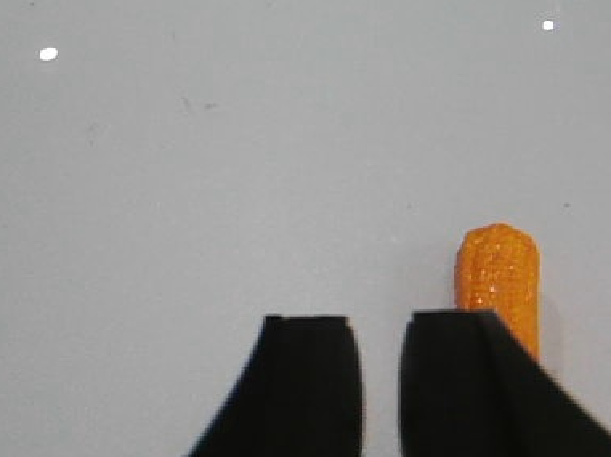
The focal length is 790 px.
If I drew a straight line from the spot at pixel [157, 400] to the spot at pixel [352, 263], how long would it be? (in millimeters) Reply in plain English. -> The segment joining the spot at pixel [157, 400] and the spot at pixel [352, 263] has a length of 135 mm.
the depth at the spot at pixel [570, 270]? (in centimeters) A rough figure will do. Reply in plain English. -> In camera coordinates, the spot at pixel [570, 270] has a depth of 46 cm.
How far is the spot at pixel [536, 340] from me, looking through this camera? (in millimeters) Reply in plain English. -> The spot at pixel [536, 340] appears at a camera distance of 397 mm.
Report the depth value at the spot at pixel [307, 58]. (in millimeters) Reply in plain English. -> From where the picture was taken, the spot at pixel [307, 58] is about 627 mm away.
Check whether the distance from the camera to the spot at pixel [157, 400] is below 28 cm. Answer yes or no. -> No.
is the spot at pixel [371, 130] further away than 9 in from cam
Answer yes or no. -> Yes.
